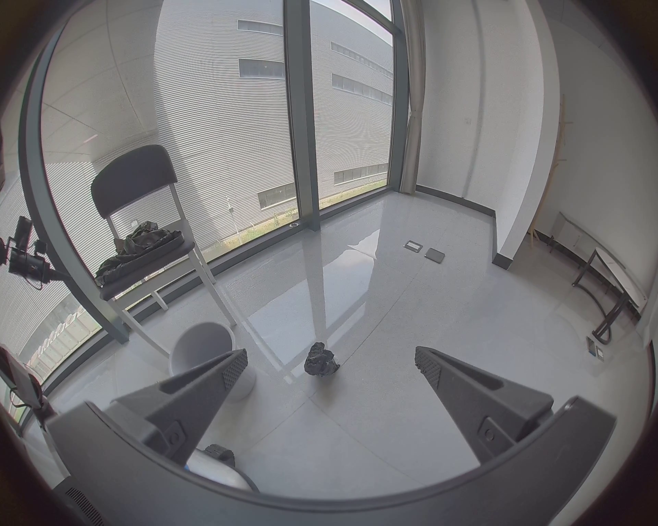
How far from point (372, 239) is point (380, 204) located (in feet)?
2.48

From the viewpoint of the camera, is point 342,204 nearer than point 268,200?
No

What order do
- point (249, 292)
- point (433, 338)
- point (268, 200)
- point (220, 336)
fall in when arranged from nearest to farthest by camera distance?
1. point (220, 336)
2. point (433, 338)
3. point (249, 292)
4. point (268, 200)

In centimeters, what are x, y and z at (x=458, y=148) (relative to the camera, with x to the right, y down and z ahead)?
(160.5, -141.3, 163.9)

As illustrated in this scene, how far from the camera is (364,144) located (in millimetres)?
1586

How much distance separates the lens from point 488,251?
114.5 centimetres

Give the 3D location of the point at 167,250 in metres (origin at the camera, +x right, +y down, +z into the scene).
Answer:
(-0.490, -0.037, 0.422)

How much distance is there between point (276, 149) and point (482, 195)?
2395 millimetres

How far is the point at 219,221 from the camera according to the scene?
97.3cm

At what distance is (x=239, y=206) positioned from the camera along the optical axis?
102.7cm

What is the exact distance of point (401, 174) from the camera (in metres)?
2.07

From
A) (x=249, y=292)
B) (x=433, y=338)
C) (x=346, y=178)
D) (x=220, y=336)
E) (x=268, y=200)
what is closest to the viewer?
(x=220, y=336)

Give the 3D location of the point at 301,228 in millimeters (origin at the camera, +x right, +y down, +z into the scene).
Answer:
(-216, -271, 1385)

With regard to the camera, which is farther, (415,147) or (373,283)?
(415,147)

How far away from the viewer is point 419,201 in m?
1.94

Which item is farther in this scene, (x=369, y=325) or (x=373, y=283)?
(x=373, y=283)

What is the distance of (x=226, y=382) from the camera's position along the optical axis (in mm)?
70

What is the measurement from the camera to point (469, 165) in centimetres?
165.9

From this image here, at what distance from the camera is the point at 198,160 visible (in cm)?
73.3

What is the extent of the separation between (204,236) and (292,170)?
75.2 centimetres

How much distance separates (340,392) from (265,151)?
1324mm

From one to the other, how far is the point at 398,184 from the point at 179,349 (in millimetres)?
2603

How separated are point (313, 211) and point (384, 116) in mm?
1513
